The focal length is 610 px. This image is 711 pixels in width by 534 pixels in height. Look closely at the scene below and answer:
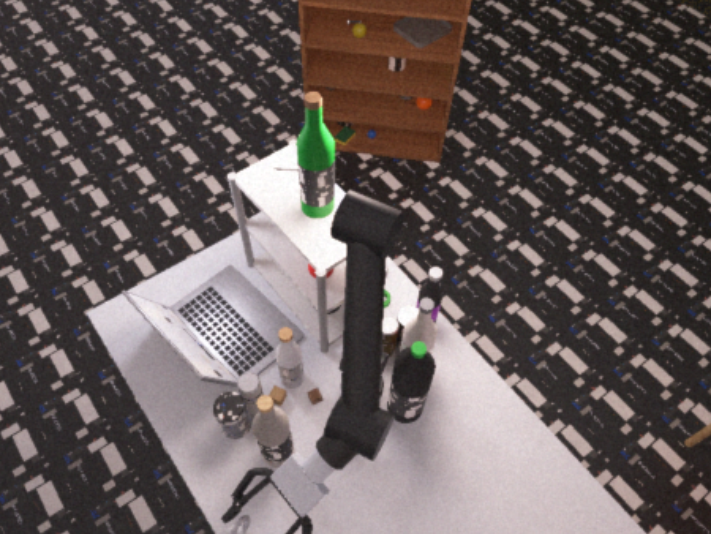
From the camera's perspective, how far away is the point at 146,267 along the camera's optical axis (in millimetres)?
2569

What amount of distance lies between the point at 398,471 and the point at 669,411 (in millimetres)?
1378

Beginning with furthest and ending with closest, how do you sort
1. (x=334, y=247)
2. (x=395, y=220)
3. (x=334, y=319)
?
(x=334, y=319)
(x=334, y=247)
(x=395, y=220)

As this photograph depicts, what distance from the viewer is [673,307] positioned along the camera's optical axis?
2.516m

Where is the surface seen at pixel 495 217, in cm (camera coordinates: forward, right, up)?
(276.7, 62.9, 22.4)

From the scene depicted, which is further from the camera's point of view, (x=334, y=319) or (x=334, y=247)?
(x=334, y=319)

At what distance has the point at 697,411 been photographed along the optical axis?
2258 millimetres

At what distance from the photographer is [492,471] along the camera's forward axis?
139.0cm

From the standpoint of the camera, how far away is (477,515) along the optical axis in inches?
52.49

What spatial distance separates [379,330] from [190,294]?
33.58 inches

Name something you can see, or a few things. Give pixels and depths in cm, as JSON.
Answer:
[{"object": "bottle", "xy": [315, 161], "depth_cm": 120.2}, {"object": "jar", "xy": [233, 414], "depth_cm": 133.0}, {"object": "laptop", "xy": [220, 327], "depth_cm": 157.4}]

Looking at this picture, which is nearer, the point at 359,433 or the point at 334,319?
the point at 359,433

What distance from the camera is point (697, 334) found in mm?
2446

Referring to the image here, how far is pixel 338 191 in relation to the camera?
139.2 centimetres

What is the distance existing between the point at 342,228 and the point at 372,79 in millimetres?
1943

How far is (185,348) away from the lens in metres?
1.398

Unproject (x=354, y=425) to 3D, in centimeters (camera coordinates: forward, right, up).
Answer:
(91.7, -0.1, -24.1)

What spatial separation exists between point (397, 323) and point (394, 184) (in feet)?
4.940
